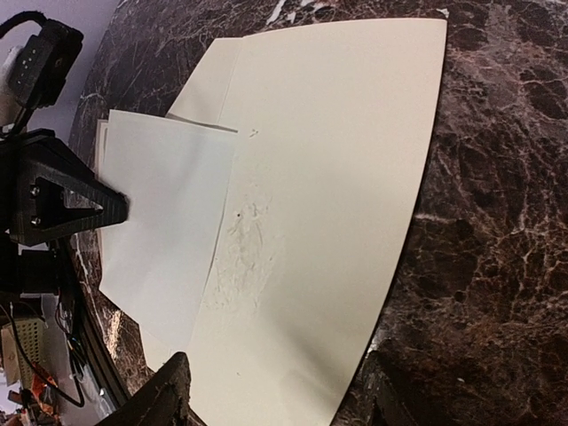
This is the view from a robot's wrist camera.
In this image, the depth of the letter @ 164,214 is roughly 170 millimetres.
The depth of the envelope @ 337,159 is 110 millimetres.
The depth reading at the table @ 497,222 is 74 millimetres.
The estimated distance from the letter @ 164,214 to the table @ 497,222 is 162 millimetres.
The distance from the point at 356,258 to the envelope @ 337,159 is 37 millimetres.
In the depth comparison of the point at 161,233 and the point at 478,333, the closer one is the point at 478,333.
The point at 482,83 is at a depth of 77 millimetres.
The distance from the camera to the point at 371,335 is 96 millimetres.
